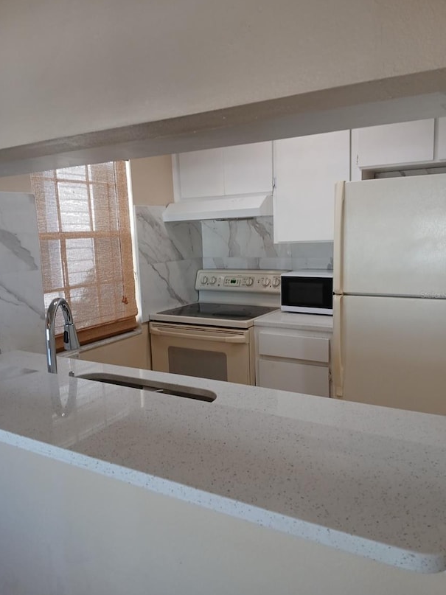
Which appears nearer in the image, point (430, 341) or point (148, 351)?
point (430, 341)

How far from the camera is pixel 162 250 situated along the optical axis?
10.5 feet

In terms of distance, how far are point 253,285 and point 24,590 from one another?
2.33 m

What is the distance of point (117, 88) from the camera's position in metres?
0.80

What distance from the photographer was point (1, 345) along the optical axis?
73.8 inches

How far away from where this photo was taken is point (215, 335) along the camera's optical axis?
2820mm

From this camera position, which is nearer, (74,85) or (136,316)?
(74,85)

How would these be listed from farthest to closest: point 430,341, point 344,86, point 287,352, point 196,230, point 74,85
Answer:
point 196,230
point 287,352
point 430,341
point 74,85
point 344,86

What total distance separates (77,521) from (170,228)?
2.42 metres

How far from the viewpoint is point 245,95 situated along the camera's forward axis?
0.68m

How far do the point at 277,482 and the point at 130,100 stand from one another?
2.37ft

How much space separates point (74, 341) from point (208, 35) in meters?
1.14

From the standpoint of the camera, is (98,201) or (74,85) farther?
(98,201)

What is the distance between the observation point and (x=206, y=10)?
0.69 m

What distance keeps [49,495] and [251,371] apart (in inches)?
69.8

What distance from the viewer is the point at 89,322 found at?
2620 millimetres

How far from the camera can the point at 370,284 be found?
210 centimetres

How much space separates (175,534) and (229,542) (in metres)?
0.13

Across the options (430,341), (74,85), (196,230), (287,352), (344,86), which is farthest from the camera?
(196,230)

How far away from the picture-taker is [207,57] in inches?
27.6

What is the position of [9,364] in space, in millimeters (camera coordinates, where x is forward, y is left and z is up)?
(1628, 788, -247)

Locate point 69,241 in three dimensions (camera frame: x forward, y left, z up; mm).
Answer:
(2478, 862, 315)

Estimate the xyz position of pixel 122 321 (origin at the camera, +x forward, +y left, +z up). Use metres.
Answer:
(2.88, 0.65, -0.15)
